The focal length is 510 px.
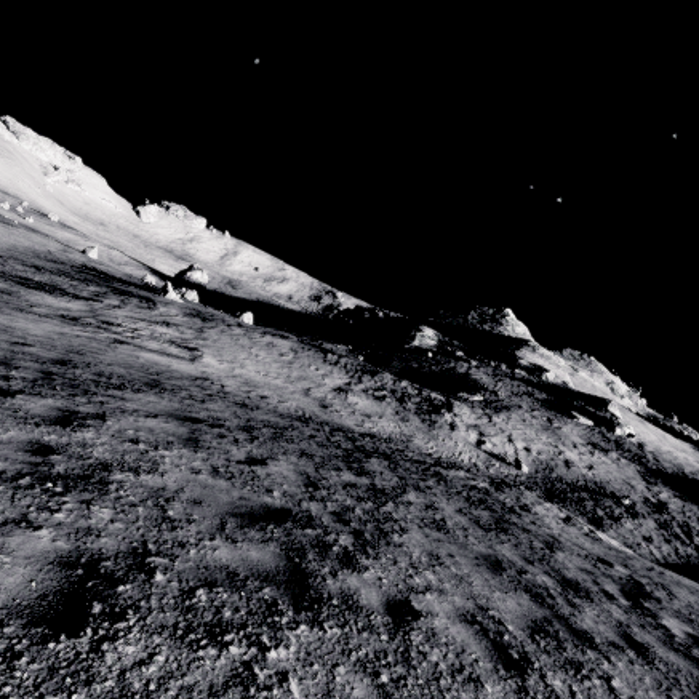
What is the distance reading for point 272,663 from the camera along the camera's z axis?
3.62 m

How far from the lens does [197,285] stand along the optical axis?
72.9 m

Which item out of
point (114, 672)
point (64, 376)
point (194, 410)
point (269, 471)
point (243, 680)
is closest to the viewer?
point (114, 672)

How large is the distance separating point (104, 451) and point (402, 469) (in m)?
9.48

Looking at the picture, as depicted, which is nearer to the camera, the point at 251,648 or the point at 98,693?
the point at 98,693

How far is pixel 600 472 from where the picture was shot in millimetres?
30865

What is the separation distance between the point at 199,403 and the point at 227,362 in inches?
416

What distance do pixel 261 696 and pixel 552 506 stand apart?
19709mm

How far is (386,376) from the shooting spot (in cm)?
3392

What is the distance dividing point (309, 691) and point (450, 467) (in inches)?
650

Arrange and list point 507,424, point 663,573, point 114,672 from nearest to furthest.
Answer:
1. point 114,672
2. point 663,573
3. point 507,424

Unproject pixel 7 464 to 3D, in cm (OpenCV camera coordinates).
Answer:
(-329, 110, 474)

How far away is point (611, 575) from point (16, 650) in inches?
466

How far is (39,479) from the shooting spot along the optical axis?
187 inches

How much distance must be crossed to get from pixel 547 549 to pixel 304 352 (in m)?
21.6

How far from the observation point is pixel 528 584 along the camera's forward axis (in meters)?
8.39

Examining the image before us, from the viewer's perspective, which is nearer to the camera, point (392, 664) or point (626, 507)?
point (392, 664)

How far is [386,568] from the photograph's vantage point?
6404 millimetres

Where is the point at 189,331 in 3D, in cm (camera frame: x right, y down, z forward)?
(-805, -91, 2494)

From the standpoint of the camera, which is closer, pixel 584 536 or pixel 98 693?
pixel 98 693

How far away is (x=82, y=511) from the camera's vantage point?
4.51m

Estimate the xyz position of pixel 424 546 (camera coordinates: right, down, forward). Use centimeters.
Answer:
(107, 289, 808)

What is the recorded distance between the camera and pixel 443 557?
26.0ft
